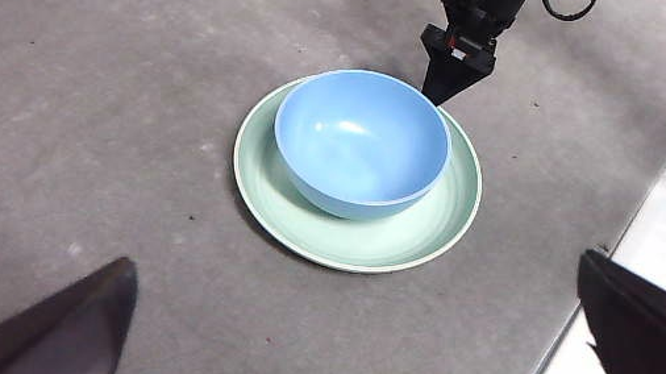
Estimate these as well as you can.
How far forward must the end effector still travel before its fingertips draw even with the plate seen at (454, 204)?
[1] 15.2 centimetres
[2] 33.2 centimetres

2

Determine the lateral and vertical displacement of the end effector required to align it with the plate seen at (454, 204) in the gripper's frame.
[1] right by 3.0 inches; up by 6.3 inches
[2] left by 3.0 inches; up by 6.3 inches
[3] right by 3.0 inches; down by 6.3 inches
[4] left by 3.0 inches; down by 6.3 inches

3

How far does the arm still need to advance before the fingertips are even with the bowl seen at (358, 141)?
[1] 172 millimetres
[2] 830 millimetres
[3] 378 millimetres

3

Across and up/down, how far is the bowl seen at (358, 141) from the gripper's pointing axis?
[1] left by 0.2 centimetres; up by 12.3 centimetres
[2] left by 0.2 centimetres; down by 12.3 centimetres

2

